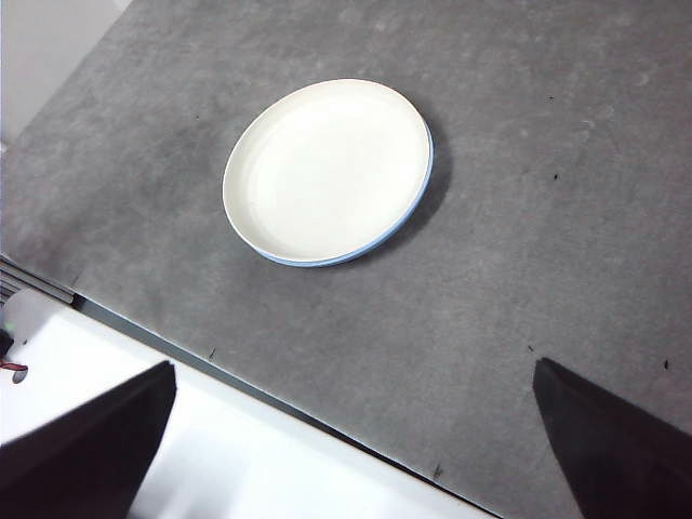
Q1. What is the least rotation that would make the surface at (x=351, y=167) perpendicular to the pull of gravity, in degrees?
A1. 2

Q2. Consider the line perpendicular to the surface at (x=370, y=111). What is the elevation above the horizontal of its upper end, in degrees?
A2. 57

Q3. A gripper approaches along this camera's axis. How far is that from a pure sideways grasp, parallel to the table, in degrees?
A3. 55

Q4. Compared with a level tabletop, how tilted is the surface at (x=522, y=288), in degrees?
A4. 0

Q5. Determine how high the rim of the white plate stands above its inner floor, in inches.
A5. 0.9

